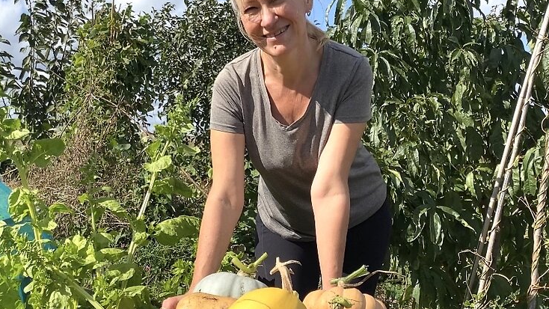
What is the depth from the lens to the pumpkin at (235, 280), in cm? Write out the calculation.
Edge pixels: (193, 288), (266, 286)
True size across the view ≈ 18.5 cm
Apparent size = √((266 − 193)² + (288 − 286)²) = 73 px
Focal length ≈ 690 px
Depth = focal length × true size / apparent size = 690 × 18.5 / 73 = 174.9 cm
